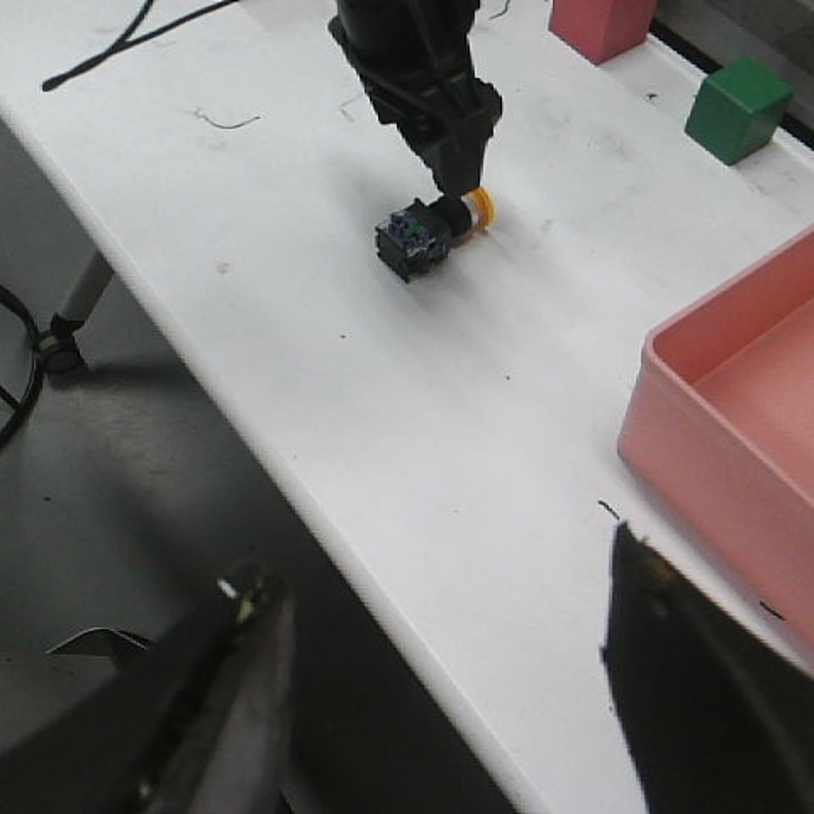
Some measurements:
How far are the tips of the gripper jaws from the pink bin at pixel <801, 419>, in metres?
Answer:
Approx. 0.442 metres.
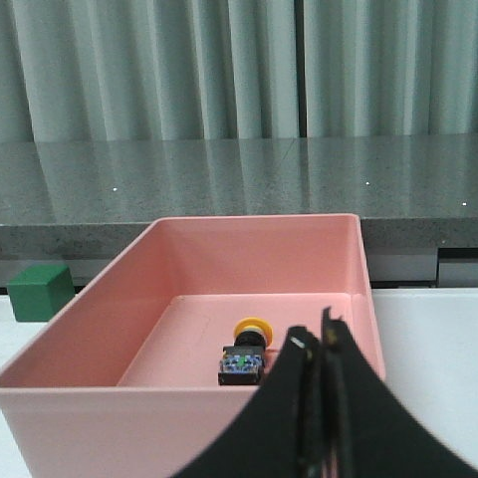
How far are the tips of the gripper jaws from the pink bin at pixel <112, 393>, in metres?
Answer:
Approx. 0.215 metres.
